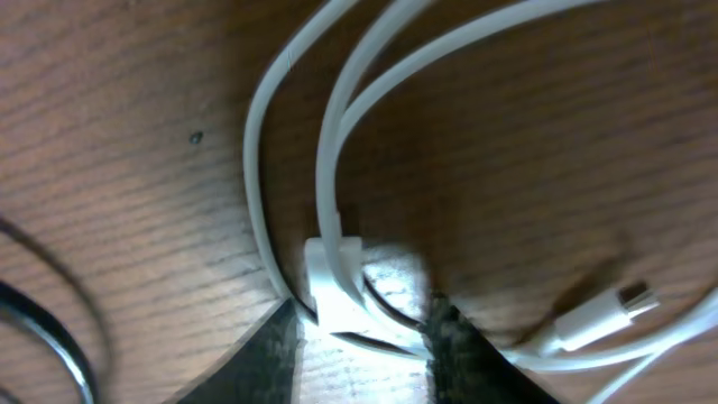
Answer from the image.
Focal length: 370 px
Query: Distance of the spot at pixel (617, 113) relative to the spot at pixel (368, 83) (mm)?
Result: About 52 millimeters, straight-line.
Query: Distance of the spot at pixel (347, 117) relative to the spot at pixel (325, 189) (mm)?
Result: About 17 millimeters, straight-line.
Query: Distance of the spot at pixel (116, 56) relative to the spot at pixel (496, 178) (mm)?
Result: About 85 millimeters, straight-line.
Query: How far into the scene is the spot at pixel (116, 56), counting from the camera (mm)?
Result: Approximately 74 millimeters.
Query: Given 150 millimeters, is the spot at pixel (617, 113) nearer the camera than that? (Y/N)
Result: Y
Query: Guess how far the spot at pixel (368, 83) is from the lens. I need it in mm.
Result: Somewhere near 74 millimeters.
